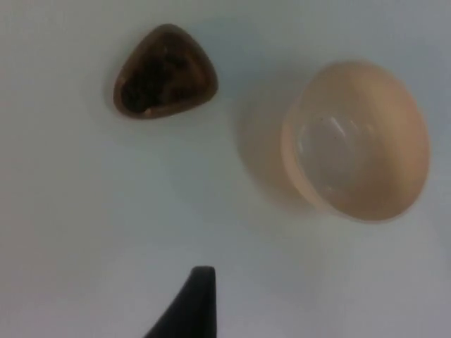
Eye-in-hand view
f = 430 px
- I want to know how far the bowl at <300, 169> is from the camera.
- The depth is 36.4 cm.
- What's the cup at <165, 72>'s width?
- My estimate is 9.0 cm.
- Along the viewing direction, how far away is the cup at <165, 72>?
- About 37.4 cm from the camera.
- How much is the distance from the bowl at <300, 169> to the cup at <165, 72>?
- Around 14.2 cm, point to point.
